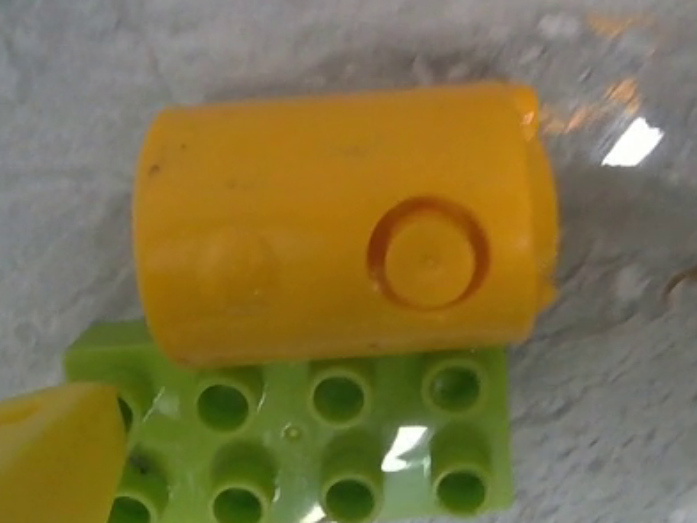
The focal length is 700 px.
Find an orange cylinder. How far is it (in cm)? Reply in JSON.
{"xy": [382, 222], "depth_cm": 7.5}
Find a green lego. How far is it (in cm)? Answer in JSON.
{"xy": [243, 451], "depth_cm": 10.1}
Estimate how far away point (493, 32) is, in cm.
10.0
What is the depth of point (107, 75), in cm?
10.0
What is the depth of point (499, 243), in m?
0.075
